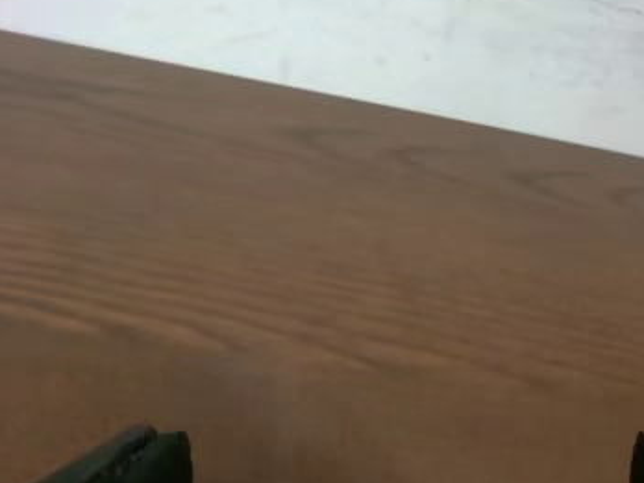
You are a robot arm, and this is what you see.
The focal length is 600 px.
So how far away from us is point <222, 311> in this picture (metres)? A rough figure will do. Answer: Roughly 0.34 m.
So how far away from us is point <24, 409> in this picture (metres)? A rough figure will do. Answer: Roughly 0.28 m.
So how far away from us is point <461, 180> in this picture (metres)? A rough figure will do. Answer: Roughly 0.50 m.
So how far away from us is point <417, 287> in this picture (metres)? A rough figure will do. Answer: Roughly 0.38 m.
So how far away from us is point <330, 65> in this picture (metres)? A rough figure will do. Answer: Roughly 0.59 m.
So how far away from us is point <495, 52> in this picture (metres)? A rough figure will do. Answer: Roughly 0.56 m.
